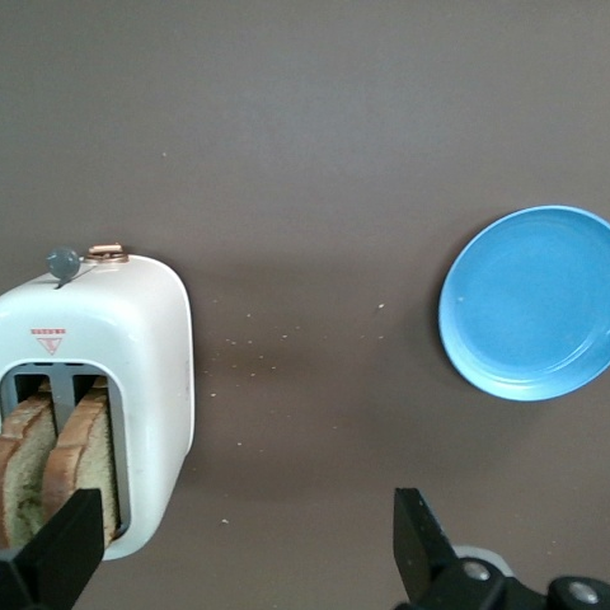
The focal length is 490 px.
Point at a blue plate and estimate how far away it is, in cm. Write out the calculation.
Pixel: (540, 298)
Opposite edges: (540, 207), (540, 399)
Apparent size = 399 − 207 = 192 px
True size ≈ 19.5 cm
Distance from the camera = focal length × true size ÷ apparent size = 490 × 19.5 ÷ 192 = 49.8 cm
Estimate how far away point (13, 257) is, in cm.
48.6
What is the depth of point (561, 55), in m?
0.45
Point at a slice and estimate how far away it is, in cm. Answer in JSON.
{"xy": [80, 460], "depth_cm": 30.8}
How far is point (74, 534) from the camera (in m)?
0.13
